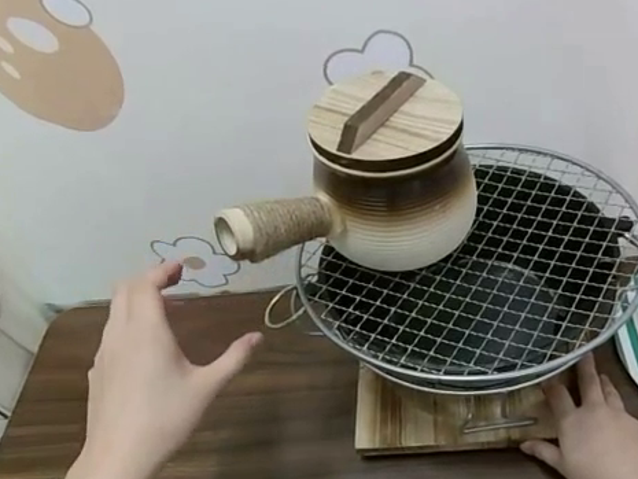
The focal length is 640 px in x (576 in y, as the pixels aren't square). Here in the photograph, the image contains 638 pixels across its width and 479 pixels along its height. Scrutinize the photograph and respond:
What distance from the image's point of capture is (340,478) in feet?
1.747

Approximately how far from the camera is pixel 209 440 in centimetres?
58.6

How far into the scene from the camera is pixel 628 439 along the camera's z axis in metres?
0.413

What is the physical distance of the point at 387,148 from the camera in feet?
1.302

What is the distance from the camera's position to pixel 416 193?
16.84 inches

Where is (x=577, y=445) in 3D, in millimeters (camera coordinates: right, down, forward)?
(190, 167, 432)

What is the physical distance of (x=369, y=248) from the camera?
44.3cm

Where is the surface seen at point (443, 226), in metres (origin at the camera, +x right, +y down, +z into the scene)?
(0.085, -0.010, 0.440)

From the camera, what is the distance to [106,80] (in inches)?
21.01

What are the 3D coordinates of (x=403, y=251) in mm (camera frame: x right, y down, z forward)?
(58, 9, 442)

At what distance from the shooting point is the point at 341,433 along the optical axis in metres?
0.562

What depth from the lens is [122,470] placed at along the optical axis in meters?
0.353
